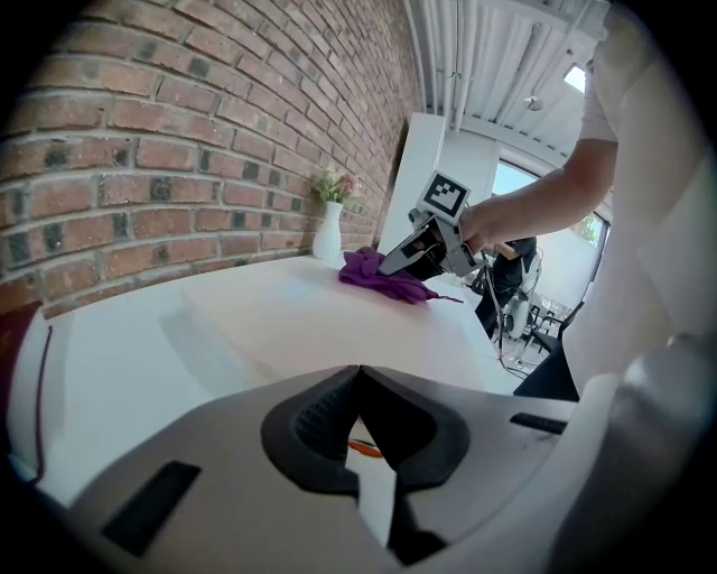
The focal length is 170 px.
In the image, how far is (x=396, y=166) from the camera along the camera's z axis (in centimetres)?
127.9

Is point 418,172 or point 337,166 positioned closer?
point 337,166

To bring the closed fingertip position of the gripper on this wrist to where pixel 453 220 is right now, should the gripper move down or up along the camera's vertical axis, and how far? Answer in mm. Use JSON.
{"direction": "up", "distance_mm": 146}

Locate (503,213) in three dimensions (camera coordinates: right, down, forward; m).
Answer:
(0.220, -0.111, 0.204)

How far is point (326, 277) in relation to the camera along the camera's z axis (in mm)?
458

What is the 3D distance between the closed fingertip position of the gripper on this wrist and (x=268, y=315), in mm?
205

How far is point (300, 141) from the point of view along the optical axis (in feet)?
1.316

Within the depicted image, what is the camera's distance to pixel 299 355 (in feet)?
0.635

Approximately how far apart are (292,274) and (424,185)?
1229 millimetres

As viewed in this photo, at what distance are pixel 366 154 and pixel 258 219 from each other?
72.5 centimetres

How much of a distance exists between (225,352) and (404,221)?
135.1 cm

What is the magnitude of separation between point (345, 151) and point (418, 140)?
0.898 m

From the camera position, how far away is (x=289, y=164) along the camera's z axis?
408 mm

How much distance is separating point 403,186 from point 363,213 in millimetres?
477

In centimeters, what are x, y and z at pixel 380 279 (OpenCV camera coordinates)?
(3.3, -1.0, 27.6)

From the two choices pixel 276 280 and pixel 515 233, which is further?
pixel 276 280

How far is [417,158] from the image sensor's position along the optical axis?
1.106 m

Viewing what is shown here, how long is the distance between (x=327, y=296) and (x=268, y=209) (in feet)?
0.988

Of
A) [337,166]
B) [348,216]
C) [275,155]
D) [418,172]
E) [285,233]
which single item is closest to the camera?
[275,155]

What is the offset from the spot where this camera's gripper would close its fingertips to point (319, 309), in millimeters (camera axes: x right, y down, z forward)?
(-81, -10, 192)

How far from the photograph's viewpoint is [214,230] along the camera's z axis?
296 mm

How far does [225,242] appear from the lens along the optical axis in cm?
33.3

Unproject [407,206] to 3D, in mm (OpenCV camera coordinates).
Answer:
(367, -619, 1233)

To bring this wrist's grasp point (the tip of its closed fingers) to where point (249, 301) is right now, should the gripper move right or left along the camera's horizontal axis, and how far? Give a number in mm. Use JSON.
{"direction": "left", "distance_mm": 201}

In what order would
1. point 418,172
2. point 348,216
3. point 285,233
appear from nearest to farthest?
1. point 285,233
2. point 348,216
3. point 418,172

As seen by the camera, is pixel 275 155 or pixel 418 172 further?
pixel 418 172

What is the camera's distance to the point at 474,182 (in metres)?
2.007
